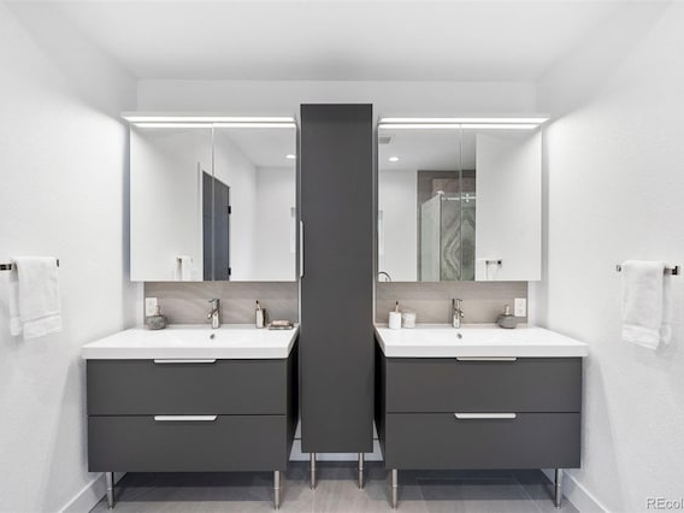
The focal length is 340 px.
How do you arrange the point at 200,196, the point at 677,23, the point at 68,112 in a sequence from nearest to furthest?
the point at 677,23
the point at 68,112
the point at 200,196

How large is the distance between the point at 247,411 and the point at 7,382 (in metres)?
0.94

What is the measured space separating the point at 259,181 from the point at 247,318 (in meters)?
0.87

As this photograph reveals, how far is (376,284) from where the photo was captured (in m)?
2.21

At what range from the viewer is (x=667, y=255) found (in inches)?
52.0

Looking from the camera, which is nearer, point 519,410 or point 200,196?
point 519,410

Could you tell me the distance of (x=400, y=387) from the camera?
1.70m

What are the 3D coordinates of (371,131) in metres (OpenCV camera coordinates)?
(0.16, -0.67, 1.84)

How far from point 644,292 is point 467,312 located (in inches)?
39.1

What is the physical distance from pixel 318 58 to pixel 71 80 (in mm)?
1237

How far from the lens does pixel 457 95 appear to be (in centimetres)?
219

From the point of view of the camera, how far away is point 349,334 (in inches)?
73.6

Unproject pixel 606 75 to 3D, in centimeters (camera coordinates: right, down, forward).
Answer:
(125, -86, 163)

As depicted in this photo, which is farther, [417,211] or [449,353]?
[417,211]

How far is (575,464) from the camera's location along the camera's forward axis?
67.0 inches

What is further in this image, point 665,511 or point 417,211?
point 417,211

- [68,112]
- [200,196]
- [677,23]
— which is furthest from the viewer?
[200,196]

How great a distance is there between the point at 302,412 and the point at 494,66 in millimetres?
2261

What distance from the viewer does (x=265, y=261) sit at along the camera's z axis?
81.7 inches

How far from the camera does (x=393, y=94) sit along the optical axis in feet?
7.15

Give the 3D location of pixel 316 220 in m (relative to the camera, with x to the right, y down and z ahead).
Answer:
(-0.14, -0.19, 1.86)

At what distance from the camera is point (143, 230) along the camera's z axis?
2.04 metres

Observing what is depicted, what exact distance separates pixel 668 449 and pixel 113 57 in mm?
3204
